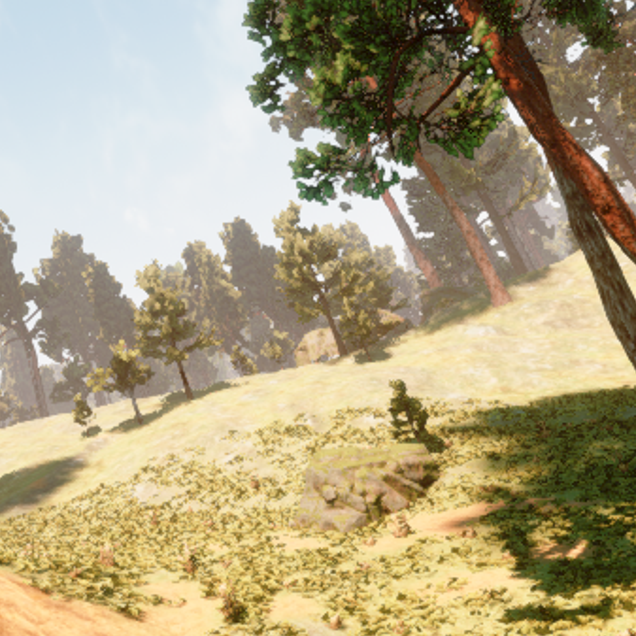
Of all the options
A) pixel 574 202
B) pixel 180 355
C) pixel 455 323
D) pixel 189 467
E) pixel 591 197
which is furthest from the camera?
pixel 455 323

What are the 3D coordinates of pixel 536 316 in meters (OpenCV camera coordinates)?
(17.65, -0.34, 54.05)

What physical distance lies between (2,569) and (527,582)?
505 inches

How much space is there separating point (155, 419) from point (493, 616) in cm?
3821

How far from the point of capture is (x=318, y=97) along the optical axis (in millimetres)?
12126

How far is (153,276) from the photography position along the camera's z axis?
56.1 metres

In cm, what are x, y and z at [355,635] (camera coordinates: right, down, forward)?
(71, 710, 1426)

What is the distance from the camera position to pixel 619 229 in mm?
13379

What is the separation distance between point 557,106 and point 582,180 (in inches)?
2977

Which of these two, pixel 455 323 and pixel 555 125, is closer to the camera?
pixel 555 125

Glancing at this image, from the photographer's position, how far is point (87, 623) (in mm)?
13261

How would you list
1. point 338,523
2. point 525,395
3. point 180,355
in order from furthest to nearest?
1. point 180,355
2. point 525,395
3. point 338,523

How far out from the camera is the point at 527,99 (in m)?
13.9

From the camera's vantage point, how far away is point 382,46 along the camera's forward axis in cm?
1294

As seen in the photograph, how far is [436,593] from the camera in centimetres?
1597

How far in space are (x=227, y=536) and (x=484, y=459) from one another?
440 inches

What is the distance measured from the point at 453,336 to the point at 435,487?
31.0 m

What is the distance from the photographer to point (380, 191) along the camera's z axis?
46.0 ft

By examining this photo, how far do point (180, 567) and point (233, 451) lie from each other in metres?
16.1

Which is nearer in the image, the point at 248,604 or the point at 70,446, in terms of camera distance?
the point at 248,604

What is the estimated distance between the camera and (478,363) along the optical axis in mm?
45653

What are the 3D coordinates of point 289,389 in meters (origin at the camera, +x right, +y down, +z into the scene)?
(-2.48, 5.35, 46.36)
